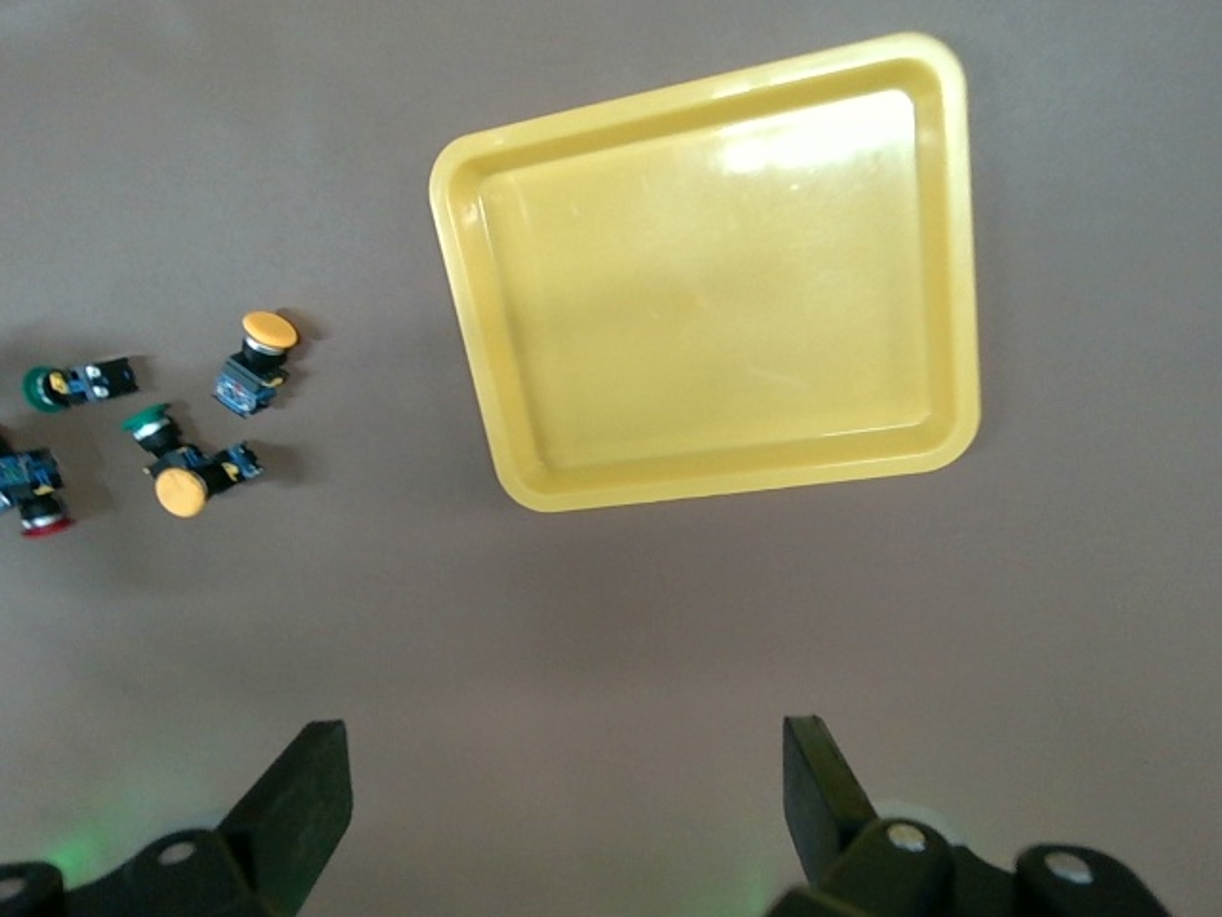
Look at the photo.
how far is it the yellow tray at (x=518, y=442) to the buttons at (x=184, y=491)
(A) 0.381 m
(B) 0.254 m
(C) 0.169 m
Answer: B
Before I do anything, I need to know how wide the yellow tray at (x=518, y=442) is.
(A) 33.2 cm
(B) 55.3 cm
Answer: A
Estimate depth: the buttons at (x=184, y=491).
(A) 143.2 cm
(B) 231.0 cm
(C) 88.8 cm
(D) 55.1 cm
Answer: D
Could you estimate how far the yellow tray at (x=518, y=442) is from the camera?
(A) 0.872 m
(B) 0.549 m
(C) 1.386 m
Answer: B
